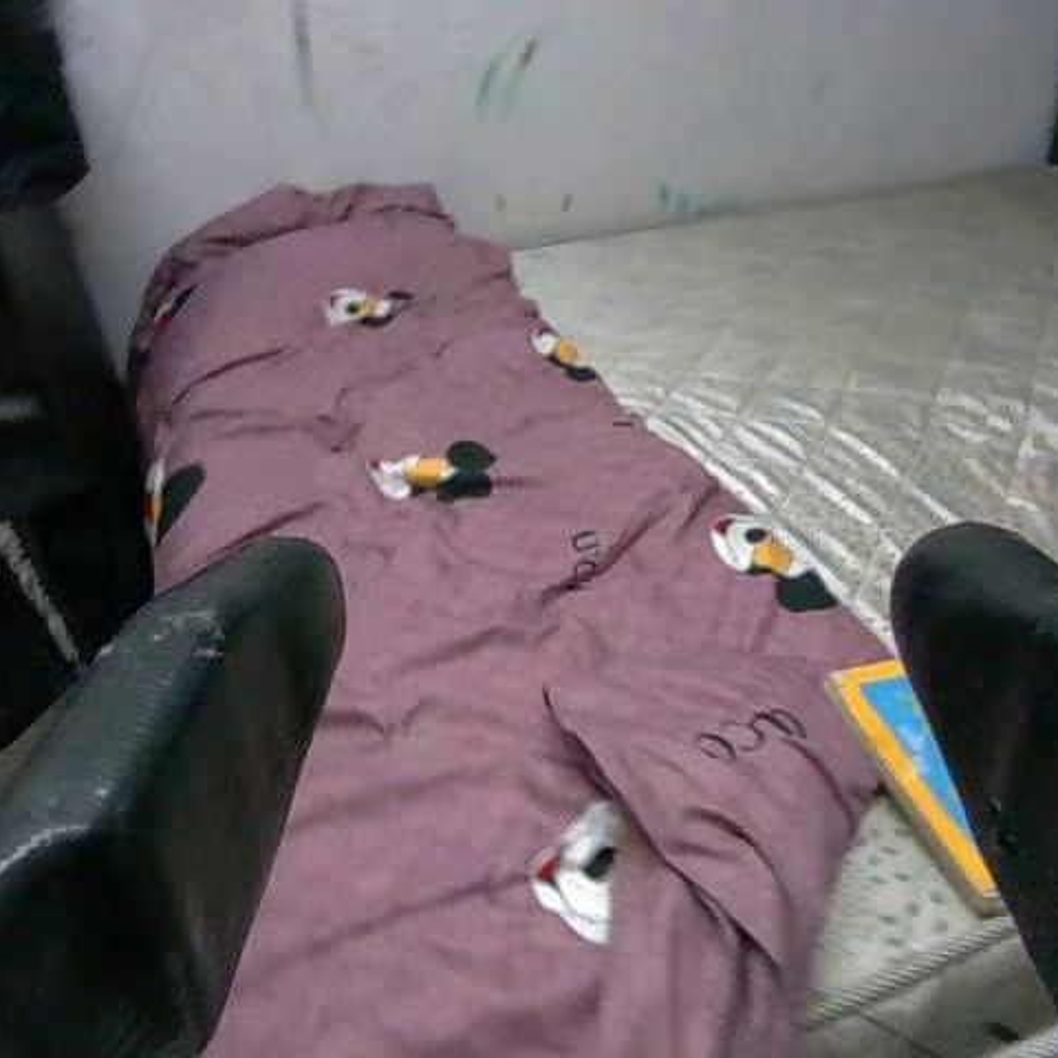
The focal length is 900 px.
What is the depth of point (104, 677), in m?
0.068
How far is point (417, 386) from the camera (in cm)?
98.6
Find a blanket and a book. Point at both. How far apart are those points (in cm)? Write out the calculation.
Blanket: pixel (655, 748), depth ≈ 45.5 cm
Book: pixel (876, 695), depth ≈ 55.6 cm
Difference in the image plane ≈ 14.7 cm
Depth difference = 55.6 - 45.5 = 10.1 cm
Total distance = sqrt(difference in the image plane^2 + depth difference^2) = sqrt(14.7^2 + 10.1^2) = 17.8 cm
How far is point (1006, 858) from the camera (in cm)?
8.0
